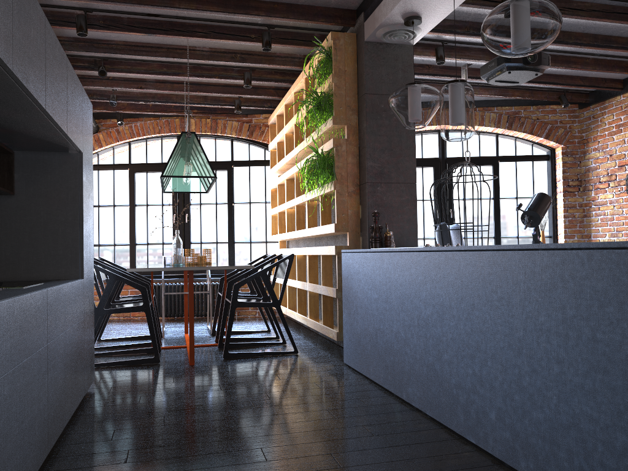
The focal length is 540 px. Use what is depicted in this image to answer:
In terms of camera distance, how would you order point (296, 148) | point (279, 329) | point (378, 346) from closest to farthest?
point (378, 346)
point (279, 329)
point (296, 148)

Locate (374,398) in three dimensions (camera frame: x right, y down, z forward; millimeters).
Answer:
(340, 895, 3057)

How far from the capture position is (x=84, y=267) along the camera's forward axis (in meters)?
3.11

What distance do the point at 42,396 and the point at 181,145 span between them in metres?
2.79

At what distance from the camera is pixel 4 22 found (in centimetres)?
165

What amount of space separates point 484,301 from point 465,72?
4049 millimetres

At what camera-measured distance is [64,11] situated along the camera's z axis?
13.8 feet

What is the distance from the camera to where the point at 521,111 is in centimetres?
694

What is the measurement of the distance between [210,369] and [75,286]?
4.52 ft

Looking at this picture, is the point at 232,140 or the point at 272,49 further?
the point at 232,140

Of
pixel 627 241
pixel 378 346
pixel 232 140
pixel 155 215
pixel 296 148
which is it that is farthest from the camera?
pixel 155 215

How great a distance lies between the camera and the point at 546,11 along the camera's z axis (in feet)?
7.93

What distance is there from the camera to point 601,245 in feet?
5.20

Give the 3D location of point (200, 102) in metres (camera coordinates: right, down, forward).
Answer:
(-1.35, -1.64, 6.50)

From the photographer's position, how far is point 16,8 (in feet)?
5.84

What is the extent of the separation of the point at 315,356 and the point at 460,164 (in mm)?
2617

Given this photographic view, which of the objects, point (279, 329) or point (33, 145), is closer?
point (33, 145)

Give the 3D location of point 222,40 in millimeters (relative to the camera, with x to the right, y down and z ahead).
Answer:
(-761, -1656, 4543)

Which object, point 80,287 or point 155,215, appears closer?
point 80,287

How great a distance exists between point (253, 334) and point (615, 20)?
13.8 feet

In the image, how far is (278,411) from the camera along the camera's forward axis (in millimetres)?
2830

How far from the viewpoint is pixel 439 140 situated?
7.25 m

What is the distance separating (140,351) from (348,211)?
6.92 feet
